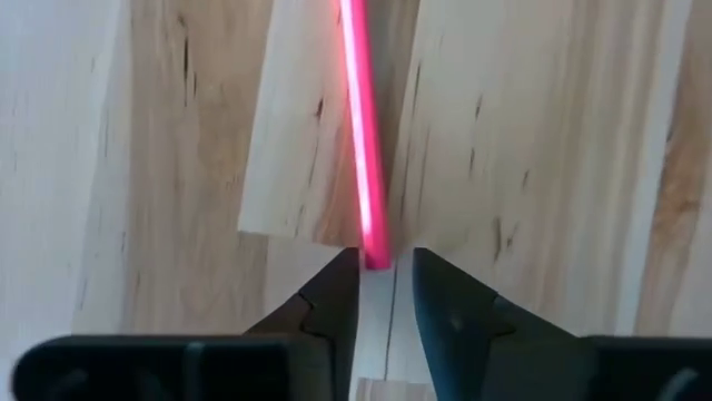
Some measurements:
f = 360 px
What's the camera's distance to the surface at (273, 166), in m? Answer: 0.110 metres.
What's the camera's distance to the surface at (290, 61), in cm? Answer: 10.9 centimetres.
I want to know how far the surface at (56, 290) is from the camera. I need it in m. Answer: 0.107 metres.
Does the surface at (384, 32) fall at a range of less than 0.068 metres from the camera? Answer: No.
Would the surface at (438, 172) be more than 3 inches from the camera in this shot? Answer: Yes.
